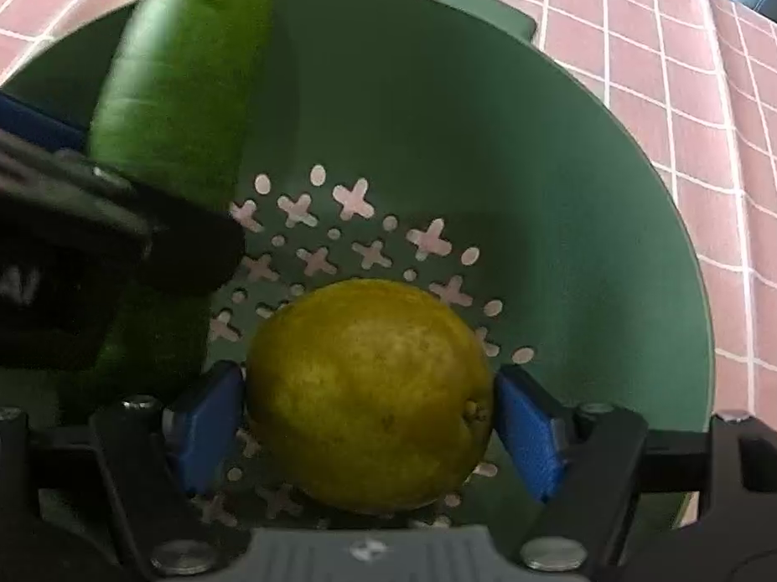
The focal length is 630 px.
the yellow fruit @ [369, 385] width (centimetres): 5.1
the cucumber @ [173, 109] range from camera (centimetres): 11.6
